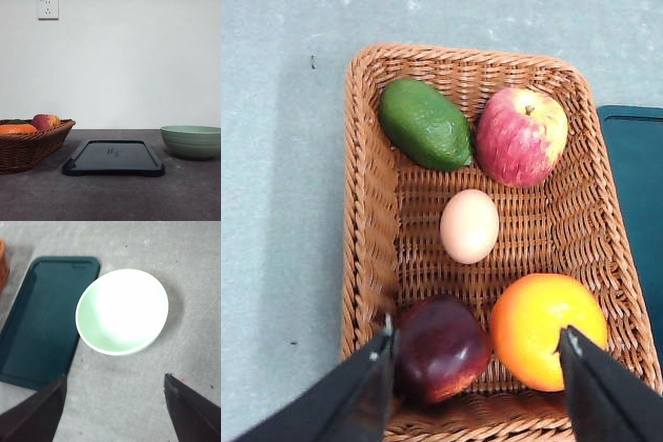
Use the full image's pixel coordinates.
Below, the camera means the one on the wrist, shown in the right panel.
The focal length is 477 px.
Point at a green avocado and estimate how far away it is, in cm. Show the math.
Location: (425, 123)
Edges: (382, 91), (471, 162)
Size in the image = √((471 - 382)² + (162 - 91)²) = 114 px
True size ≈ 8.7 cm
Depth = focal length × true size / size in the image = 477 × 8.7 / 114 = 36.4 cm
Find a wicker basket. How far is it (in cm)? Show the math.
Location: (368, 239)
Edges: (346, 213), (621, 219)
Size in the image = √((621 - 346)² + (219 - 213)²) = 275 px
True size ≈ 19.7 cm
Depth = focal length × true size / size in the image = 477 × 19.7 / 275 = 34.2 cm
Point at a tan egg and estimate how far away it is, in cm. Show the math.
Location: (469, 224)
Edges: (469, 189), (469, 263)
Size in the image = 263 - 189 = 74 px
True size ≈ 5.7 cm
Depth = focal length × true size / size in the image = 477 × 5.7 / 74 = 36.7 cm
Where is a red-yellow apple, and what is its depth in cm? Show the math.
Location: (521, 136)
Edges: (504, 184), (536, 90)
Size in the image = √((536 - 504)² + (184 - 90)²) = 99 px
True size ≈ 7.7 cm
Depth = focal length × true size / size in the image = 477 × 7.7 / 99 = 37.1 cm
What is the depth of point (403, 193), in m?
0.39
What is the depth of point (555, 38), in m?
0.51
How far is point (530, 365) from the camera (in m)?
0.30
